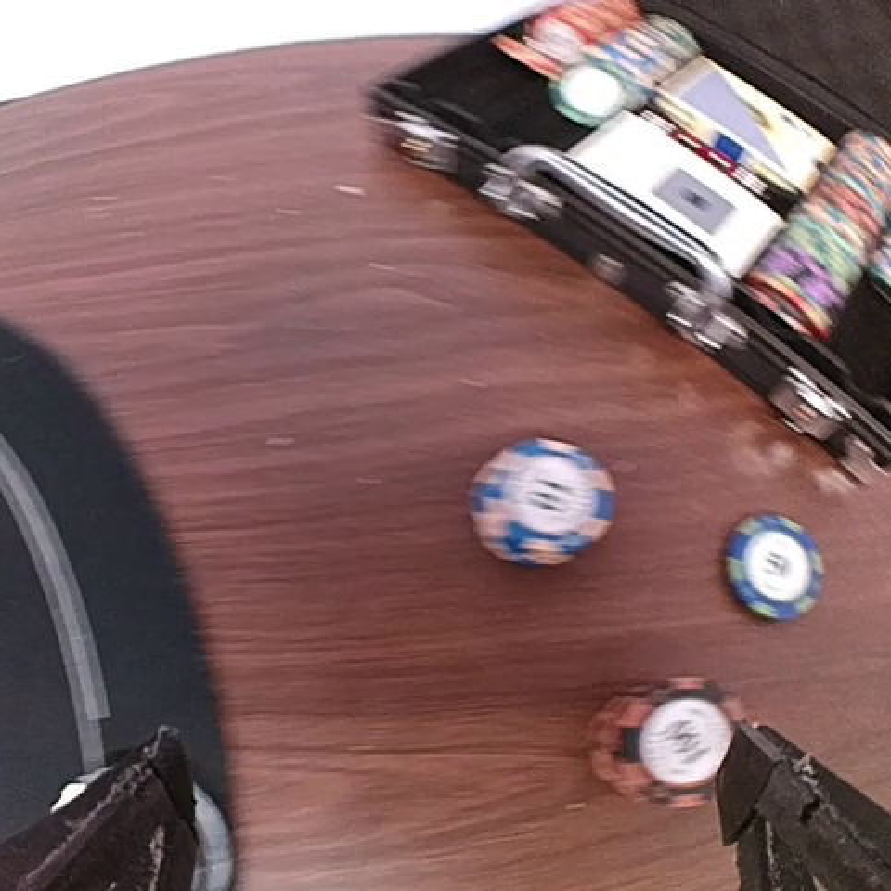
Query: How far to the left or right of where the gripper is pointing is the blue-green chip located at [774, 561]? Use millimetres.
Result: Just about 117 millimetres right.
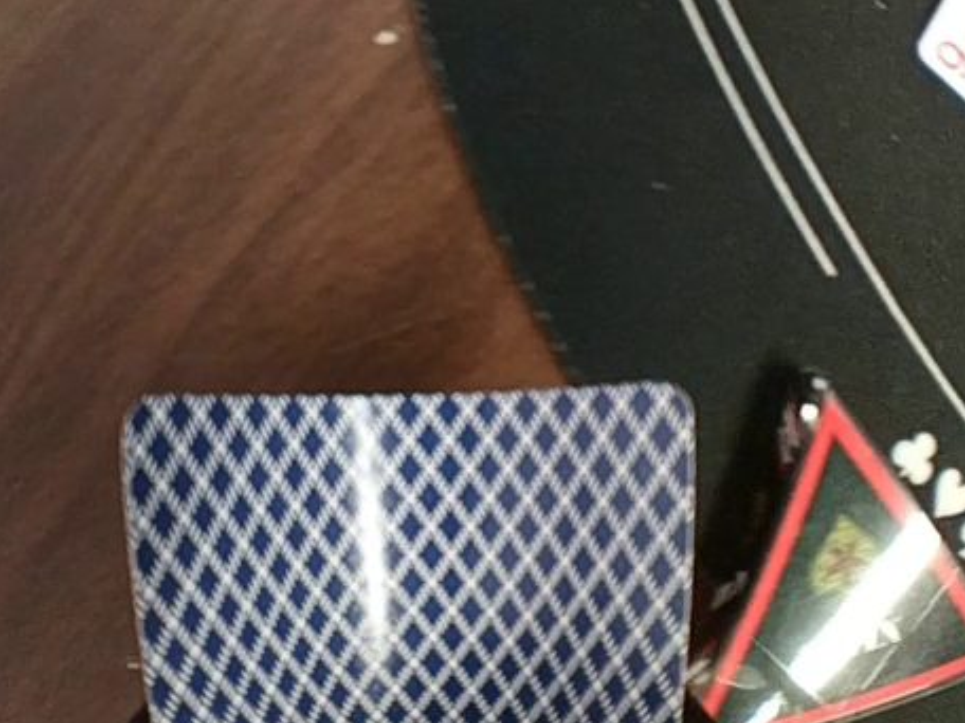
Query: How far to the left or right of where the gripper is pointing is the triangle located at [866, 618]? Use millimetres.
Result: Just about 69 millimetres right.
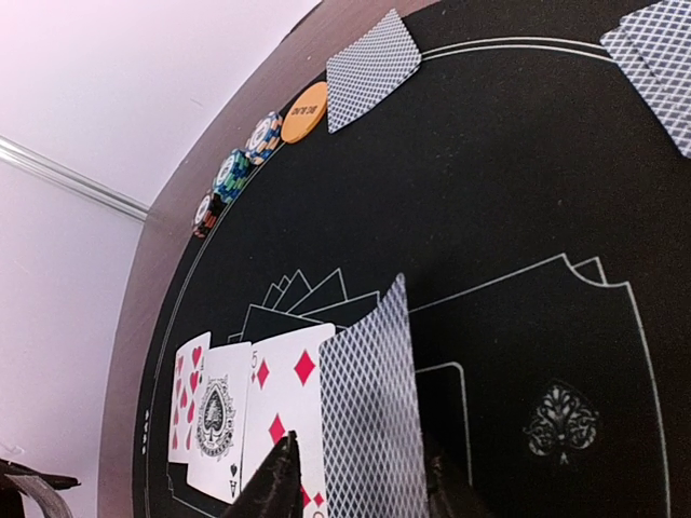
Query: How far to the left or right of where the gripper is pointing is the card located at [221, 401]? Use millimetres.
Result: Just about 71 millimetres left.
